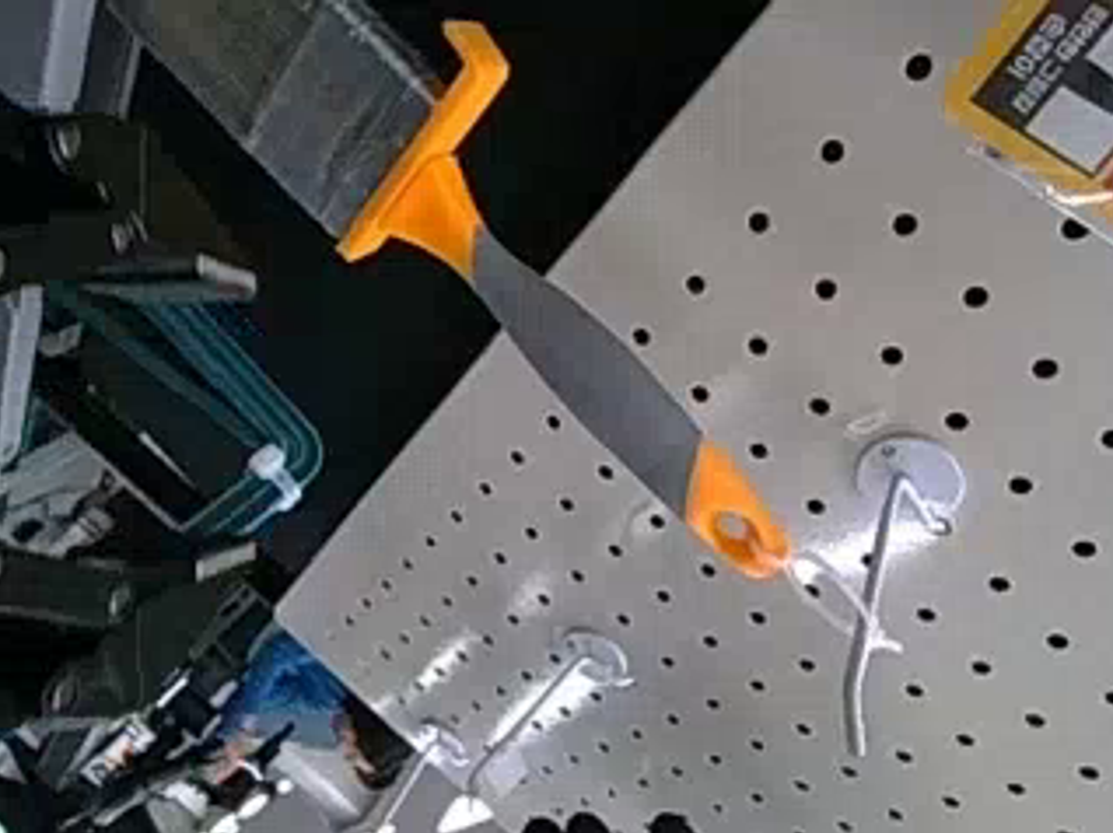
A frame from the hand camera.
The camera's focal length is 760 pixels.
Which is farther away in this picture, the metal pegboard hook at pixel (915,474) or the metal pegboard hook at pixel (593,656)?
The metal pegboard hook at pixel (593,656)

